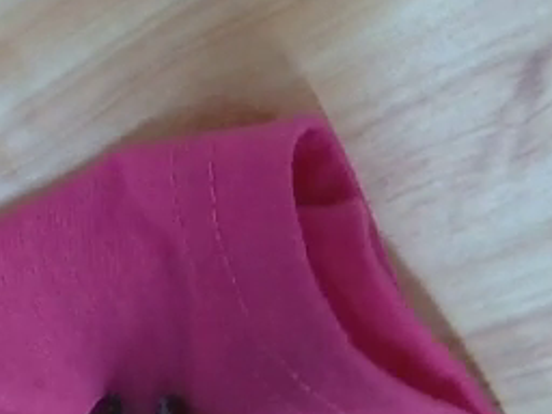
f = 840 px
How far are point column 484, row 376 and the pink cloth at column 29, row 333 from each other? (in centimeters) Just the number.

8

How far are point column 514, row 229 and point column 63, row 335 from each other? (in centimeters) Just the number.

7

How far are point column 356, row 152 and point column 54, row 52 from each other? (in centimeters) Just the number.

5

